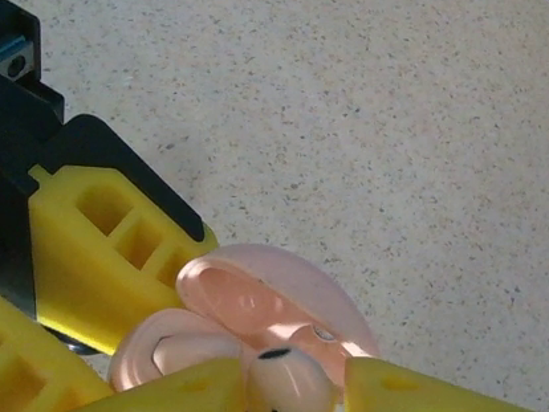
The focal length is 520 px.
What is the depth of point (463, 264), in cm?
35.7
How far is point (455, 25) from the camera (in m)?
0.455
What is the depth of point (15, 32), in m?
0.125
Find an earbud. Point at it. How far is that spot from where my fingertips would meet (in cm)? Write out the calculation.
Where the fingertips would meet: at (290, 382), depth: about 9.3 cm
Earbud: at (291, 396), depth: about 8.1 cm
Forward = object depth - fingertip depth = 8.1 - 9.3 = -1.2 cm
Right of the fingertips: about 0.0 cm
Down from the fingertips: about -0.2 cm
Total distance = sqrt(forward^2 + right^2 + down^2) = sqrt((-1.2)^2 + 0.0^2 + (-0.2)^2) = 1.2 cm
